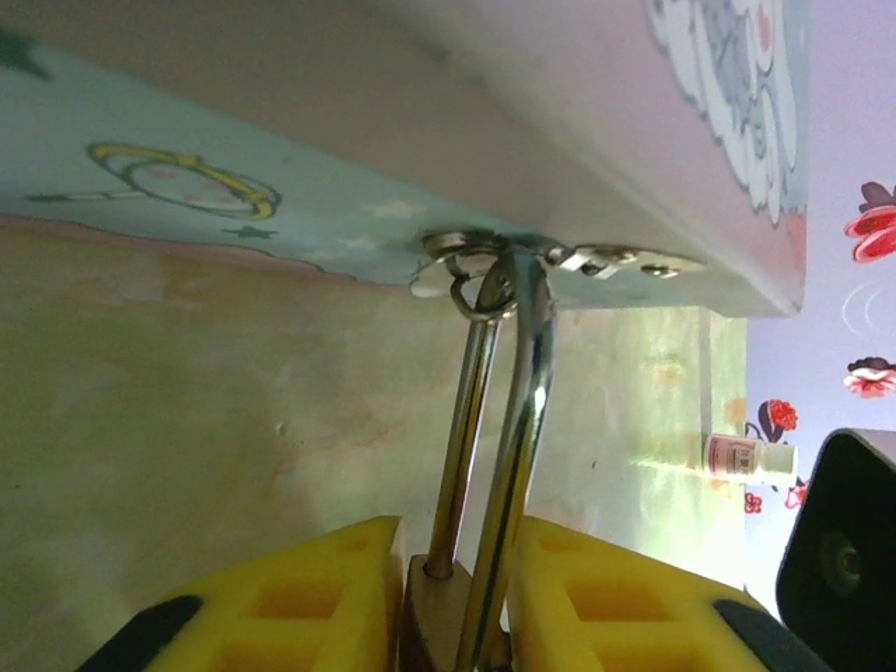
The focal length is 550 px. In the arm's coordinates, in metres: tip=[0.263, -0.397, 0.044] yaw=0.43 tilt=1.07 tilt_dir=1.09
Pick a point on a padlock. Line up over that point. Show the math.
Padlock: pixel (431, 623)
Spot straight below the gripper: (339, 485)
Offset right in the picture ≈ -0.014 m (measured parallel to the ground, though from here the point appears right of the landing spot)
Offset up in the picture ≈ -0.013 m
Picture right, in the arm's axes = (cos(yaw), sin(yaw)) = (cos(0.43), sin(0.43)) = (0.909, 0.417)
Picture up, in the arm's axes = (-sin(yaw), cos(yaw)) = (-0.417, 0.909)
Move = offset right * picture right + offset up * picture up = -0.014 * (0.909, 0.417) + (-0.013) * (-0.417, 0.909) = (-0.007, -0.018) m
New position = tip + move = (0.263, -0.397) + (-0.007, -0.018) = (0.256, -0.415) m
Distance to move = sqrt((-0.007)^2 + (-0.018)^2) = 0.019 m
Lined up before the move (within 0.02 m)? 0.019 < 0.02, so yes
